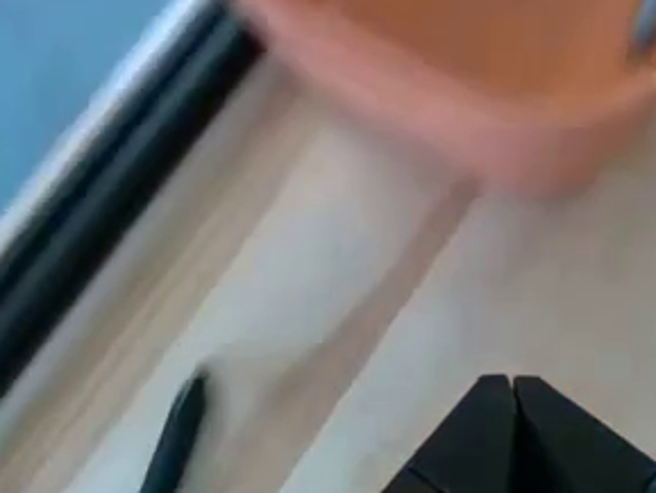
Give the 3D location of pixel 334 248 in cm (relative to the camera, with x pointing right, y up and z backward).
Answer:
(0.3, -0.1, -24.8)

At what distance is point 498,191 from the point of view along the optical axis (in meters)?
0.240

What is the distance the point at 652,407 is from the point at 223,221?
154mm

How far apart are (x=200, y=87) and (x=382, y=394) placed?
0.421 ft

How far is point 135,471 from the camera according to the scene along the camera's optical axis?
239 millimetres

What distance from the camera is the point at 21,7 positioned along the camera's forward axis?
1.506 m

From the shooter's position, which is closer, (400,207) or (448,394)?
(448,394)

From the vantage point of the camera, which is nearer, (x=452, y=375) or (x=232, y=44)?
(x=452, y=375)

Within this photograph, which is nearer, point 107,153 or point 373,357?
point 373,357

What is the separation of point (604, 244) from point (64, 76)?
1.341 metres

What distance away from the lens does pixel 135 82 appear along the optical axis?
11.16 inches

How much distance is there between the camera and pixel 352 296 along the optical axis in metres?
0.241

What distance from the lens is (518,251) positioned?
0.231 m

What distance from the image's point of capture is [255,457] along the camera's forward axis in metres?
0.230

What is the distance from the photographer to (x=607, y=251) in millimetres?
224

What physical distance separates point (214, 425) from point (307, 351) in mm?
37

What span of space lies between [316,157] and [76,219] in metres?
0.083

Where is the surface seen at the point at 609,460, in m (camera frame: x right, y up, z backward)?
(0.029, -0.022, -0.072)

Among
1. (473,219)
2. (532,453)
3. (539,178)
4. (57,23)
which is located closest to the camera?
(532,453)

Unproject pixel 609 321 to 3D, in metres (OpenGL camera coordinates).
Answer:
(0.087, -0.023, -0.216)

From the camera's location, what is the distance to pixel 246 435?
23.3 centimetres

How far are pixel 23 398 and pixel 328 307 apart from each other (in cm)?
10.5

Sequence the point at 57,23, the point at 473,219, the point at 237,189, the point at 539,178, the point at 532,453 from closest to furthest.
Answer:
the point at 532,453
the point at 539,178
the point at 473,219
the point at 237,189
the point at 57,23
